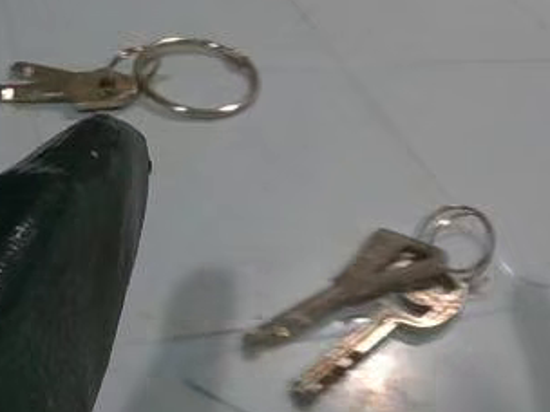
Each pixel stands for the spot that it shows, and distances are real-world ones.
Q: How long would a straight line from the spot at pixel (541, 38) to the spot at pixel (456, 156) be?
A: ~10.8 cm.
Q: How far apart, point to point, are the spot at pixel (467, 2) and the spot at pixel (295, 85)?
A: ~11.9 cm.
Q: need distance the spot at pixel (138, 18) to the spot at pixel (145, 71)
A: ~3.5 cm.
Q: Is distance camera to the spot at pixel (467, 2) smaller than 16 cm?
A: No.
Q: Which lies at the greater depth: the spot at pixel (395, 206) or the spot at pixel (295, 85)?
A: The spot at pixel (295, 85).
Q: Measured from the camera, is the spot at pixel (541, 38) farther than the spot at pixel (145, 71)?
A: Yes.
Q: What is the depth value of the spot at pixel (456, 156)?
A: ~23.7 cm.
